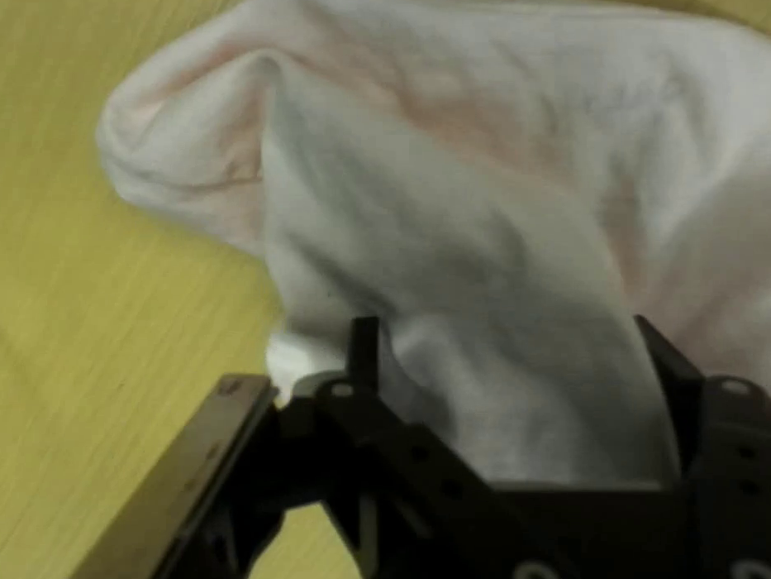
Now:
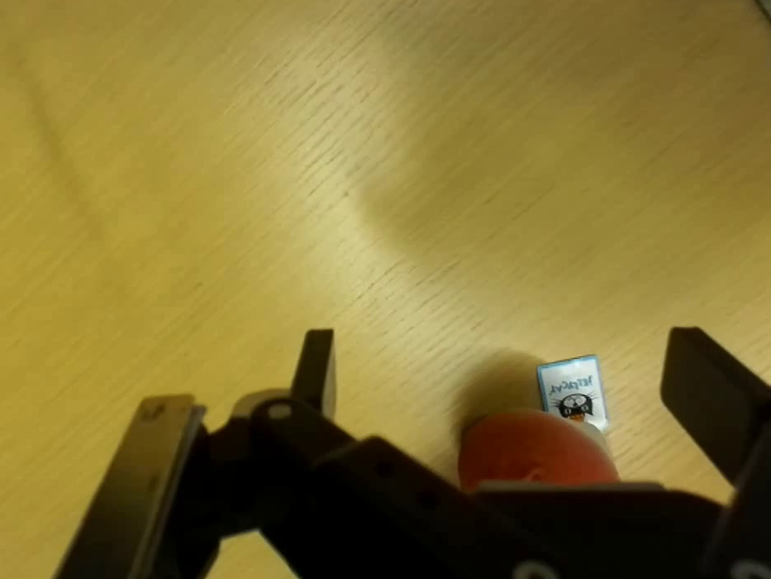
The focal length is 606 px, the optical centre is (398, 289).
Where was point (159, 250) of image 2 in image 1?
[51, 354]
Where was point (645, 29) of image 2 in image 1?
out of view
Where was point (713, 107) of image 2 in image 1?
out of view
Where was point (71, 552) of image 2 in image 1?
on the gripper
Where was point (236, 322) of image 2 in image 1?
[180, 423]
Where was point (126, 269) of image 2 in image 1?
[20, 386]
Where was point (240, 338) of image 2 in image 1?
hidden
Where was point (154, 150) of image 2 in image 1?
out of view
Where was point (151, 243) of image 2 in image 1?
[38, 348]
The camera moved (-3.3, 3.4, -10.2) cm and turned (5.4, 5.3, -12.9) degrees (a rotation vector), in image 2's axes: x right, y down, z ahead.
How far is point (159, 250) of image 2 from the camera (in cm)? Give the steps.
Match in image 1: (51, 354)
Lens distortion: small
With the camera's turn undone = (51, 354) rotated by (-5.4, -5.3, 12.9) degrees = (-44, 326)
Disparity in x = -44 − 159 = -203 px
Pixels from centre = -44 − 398 = -442 px
Depth = (focal length × move right − pixels from centre × move ahead) / disparity = (606 × (-3.3) − (-442) × (-10.2)) / (-203) = (-1999.8 − 4508.4) / (-203) = -6508.2 / (-203) = 32.1 cm
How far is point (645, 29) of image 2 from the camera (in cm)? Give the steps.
Match in image 1: out of view, so can't triangulate
Estimated depth ≈ 28.4 cm
